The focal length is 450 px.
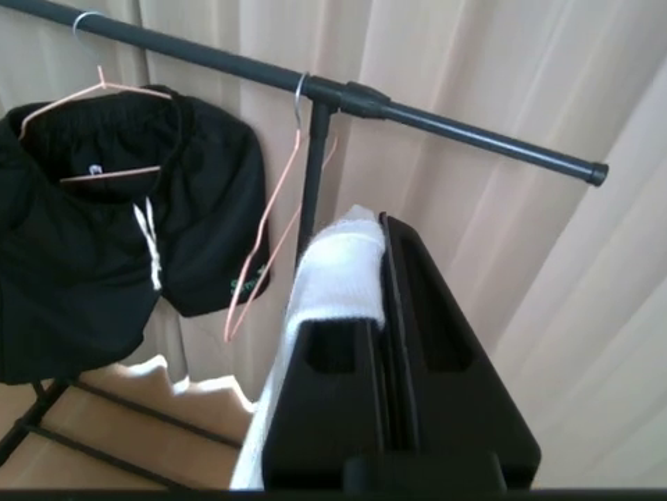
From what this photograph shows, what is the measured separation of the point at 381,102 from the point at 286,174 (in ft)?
1.541

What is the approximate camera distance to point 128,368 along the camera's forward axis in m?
1.533

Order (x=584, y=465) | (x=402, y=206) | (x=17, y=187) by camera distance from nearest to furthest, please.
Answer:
(x=17, y=187) → (x=402, y=206) → (x=584, y=465)

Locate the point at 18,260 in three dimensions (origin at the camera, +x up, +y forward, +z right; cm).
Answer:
(-1.6, 68.9, -48.0)

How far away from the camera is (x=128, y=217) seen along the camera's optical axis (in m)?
0.686

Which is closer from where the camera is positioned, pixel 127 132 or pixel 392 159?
pixel 127 132

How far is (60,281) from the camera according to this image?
759 mm

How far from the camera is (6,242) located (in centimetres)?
66.2

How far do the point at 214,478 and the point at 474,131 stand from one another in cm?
126.2

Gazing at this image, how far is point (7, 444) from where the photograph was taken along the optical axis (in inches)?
50.44

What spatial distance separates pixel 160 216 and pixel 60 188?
0.480 feet

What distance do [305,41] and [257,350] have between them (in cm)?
85.8

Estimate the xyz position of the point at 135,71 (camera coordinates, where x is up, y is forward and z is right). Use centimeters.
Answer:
(32.6, 82.5, -36.1)

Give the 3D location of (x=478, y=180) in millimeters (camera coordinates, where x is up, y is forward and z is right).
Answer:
(122, 782, 252)

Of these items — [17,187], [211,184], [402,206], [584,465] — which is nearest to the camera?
[17,187]

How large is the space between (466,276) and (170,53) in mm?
670

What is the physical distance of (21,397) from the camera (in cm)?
141.3

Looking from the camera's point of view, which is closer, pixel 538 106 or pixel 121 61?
pixel 538 106

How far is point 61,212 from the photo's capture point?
650 millimetres

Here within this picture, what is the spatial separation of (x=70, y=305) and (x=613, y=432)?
1.229 m

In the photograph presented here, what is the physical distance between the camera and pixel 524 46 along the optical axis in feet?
2.045

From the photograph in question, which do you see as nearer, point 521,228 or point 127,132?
point 127,132

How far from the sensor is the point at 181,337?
4.386 feet
